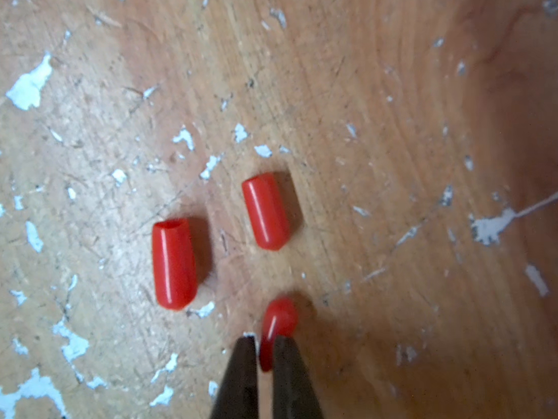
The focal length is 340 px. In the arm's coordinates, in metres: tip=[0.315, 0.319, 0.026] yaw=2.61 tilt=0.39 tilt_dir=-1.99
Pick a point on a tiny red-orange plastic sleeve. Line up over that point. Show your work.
Tiny red-orange plastic sleeve: at (279, 321)
Spot straight below the gripper: (276, 361)
Error right in the image ≈ 0.000 m
Error up in the image ≈ 0.009 m
Image right, in the arm's axes = (cos(yaw), sin(yaw)) = (cos(2.61), sin(2.61)) = (-0.862, 0.507)
Image up, in the arm's axes = (-sin(yaw), cos(yaw)) = (-0.507, -0.862)
Move = error right × image right + error up × image up = 0.000 × (-0.862, 0.507) + 0.009 × (-0.507, -0.862) = (-0.005, -0.008) m
New position = tip + move = (0.315, 0.319) + (-0.005, -0.008) = (0.310, 0.311) m
Distance to move = √((-0.005)² + (-0.008)²) = 0.009 m
Lined up already (within 0.02 m)? 0.009 < 0.02, so yes
